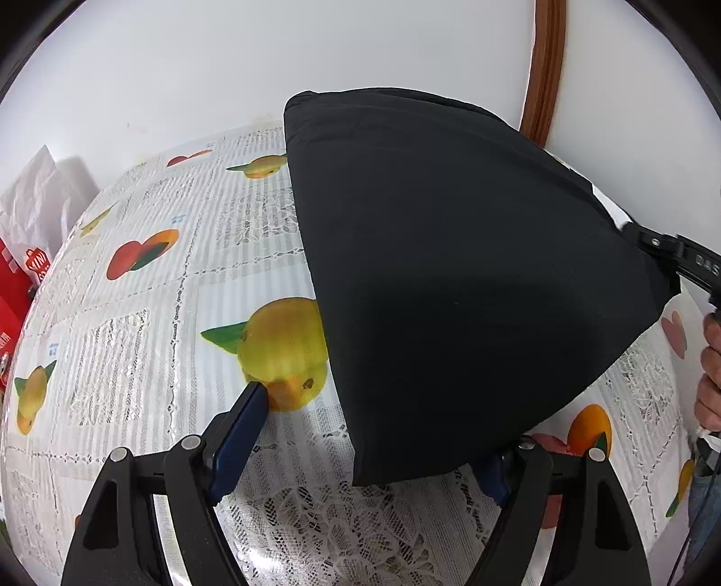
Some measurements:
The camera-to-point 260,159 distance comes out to 28.4 cm.
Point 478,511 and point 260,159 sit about 37.2 cm from each other.
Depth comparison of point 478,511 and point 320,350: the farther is point 320,350.
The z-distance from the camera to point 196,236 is 19.3 cm.
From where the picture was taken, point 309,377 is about 12.5 cm away.
